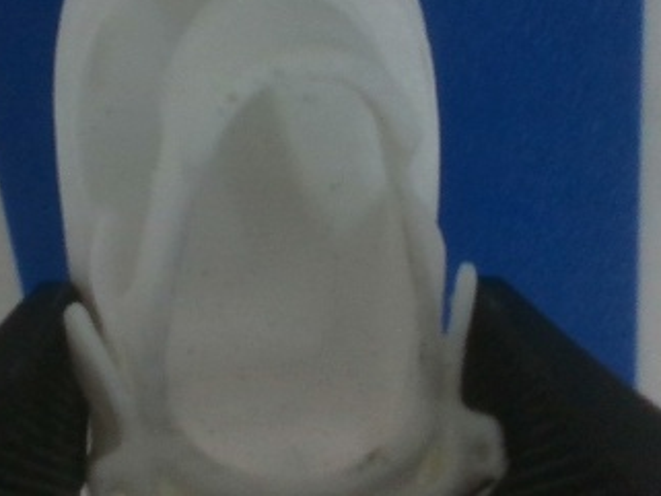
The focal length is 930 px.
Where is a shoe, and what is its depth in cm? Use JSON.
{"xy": [266, 355], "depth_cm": 12.4}
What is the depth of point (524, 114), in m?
0.14
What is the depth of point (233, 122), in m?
0.12
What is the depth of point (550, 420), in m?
0.09
